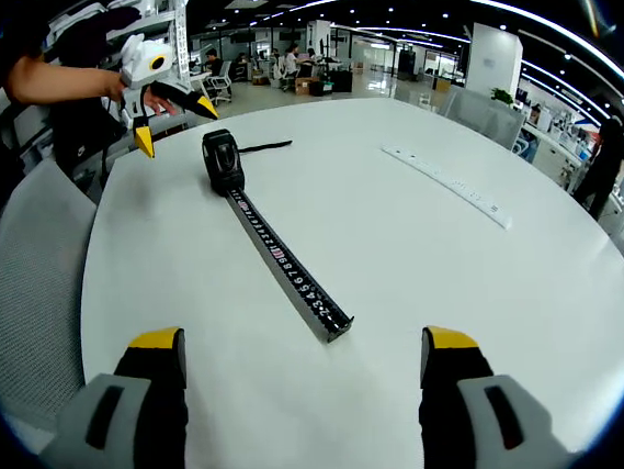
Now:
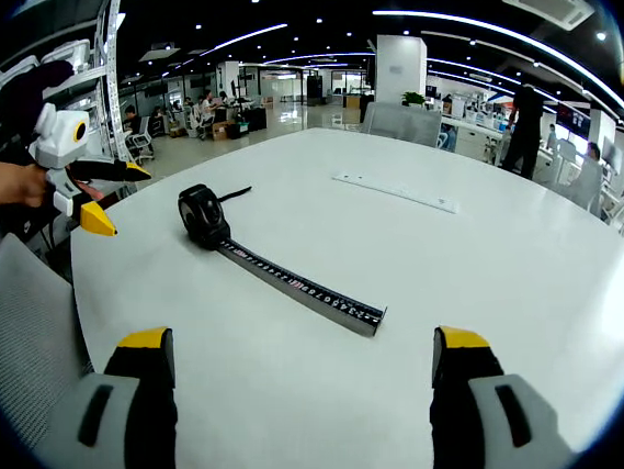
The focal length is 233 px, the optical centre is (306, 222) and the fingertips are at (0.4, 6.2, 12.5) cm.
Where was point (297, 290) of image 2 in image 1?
[274, 260]
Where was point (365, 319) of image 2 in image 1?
[325, 320]
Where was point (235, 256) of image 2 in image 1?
[237, 207]
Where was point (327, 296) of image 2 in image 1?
[300, 276]
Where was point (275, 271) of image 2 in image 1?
[265, 233]
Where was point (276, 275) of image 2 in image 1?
[264, 237]
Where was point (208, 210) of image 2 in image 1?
[222, 155]
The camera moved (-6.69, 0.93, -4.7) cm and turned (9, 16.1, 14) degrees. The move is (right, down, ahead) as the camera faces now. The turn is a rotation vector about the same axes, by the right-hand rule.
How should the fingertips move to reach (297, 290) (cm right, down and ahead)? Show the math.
Match in image 1: (274, 260)
Lens distortion: small
Without the rotation = (274, 260) rotated by (-9, -16.1, -14) degrees = (217, 320)
Parallax in x = 217 - 297 = -80 px
Pixels from centre = 217 - 306 = -89 px
Depth = (focal length · move right - pixels from centre · move ahead) / parallax = (233 · (-6.69) - (-89) · (-4.7)) / (-80) = (-1558.77 - 418.3) / (-80) = -1977.07 / (-80) = 24.7 cm
Right of the camera ≈ -0.9 cm
Down from the camera ≈ 7.5 cm
From the fingertips = (right, down, depth) - fingertips = (-0.9, 7.5, 24.7) - (0.4, 6.2, 12.5) = (-1.3, 1.3, 12.2) cm
If I closed now, would that point be between the fingertips? no
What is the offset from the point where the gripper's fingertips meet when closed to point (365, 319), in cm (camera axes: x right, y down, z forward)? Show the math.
Match in image 1: (325, 320)
Lens distortion: small
Without the rotation = (325, 320) rotated by (-9, -16.1, -14) degrees = (288, 366)
Parallax in x = 288 - 365 = -77 px
Pixels from centre = 288 - 306 = -18 px
Depth = (focal length · move right - pixels from centre · move ahead) / parallax = (233 · (-6.69) - (-18) · (-4.7)) / (-77) = (-1558.77 - 84.6) / (-77) = -1643.37 / (-77) = 21.3 cm
Right of the camera ≈ 5.9 cm
Down from the camera ≈ 9.7 cm
From the fingertips = (right, down, depth) - fingertips = (5.9, 9.7, 21.3) - (0.4, 6.2, 12.5) = (5.5, 3.5, 8.8) cm
If I closed now, would that point be between the fingertips? no
